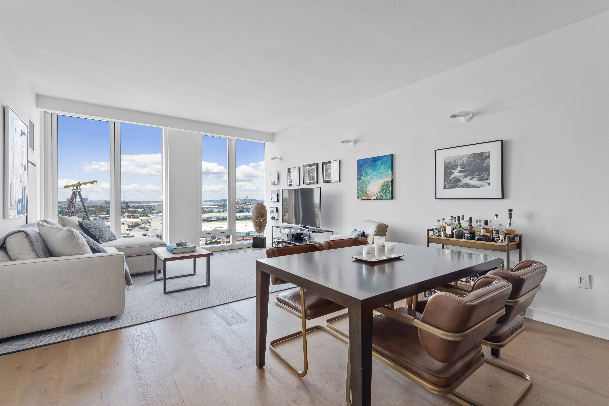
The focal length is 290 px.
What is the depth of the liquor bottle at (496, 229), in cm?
276.4
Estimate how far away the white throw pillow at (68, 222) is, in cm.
410.5
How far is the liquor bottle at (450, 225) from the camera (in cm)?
306.2
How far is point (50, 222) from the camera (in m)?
3.56
